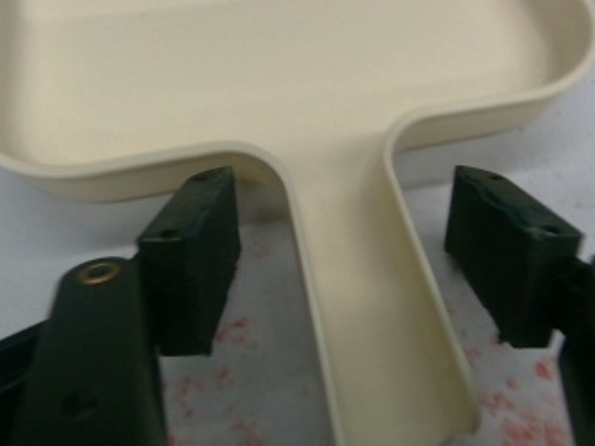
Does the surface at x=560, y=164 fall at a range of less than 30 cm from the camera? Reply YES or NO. YES
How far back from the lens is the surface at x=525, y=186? 11 cm
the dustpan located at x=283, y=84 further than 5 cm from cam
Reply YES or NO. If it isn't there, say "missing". YES
